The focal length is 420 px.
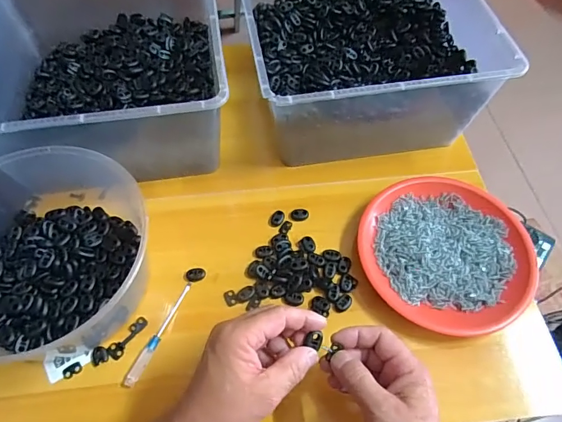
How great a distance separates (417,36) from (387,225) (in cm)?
29.7

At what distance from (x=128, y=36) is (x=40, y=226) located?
0.304m

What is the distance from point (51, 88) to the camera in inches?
22.83

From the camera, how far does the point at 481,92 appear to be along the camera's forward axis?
50.8 centimetres

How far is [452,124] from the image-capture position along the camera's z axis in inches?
21.89

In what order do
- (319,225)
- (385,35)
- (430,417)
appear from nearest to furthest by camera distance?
(430,417), (319,225), (385,35)

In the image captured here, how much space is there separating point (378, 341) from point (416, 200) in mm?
219

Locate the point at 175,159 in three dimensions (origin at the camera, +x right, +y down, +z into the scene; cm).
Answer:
(-13.6, -6.5, 53.6)

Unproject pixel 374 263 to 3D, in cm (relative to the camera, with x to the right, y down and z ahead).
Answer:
(10.6, 6.0, 47.5)

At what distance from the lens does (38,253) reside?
465mm

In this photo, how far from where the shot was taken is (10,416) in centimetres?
40.4

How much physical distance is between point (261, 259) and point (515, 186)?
0.951 metres

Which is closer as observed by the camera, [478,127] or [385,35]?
[385,35]

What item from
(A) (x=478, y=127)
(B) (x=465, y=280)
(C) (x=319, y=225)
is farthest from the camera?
(A) (x=478, y=127)

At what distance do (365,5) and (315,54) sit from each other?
109mm

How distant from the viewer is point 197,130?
1.641 feet

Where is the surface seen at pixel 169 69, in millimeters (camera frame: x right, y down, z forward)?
(-154, -195, 579)

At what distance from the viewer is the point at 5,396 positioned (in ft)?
1.351

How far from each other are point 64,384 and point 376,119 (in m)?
0.449

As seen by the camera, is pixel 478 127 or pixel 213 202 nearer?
pixel 213 202

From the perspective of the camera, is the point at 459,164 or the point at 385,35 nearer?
the point at 459,164

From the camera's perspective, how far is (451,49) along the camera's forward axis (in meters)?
0.591

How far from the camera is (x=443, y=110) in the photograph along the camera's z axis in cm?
53.1
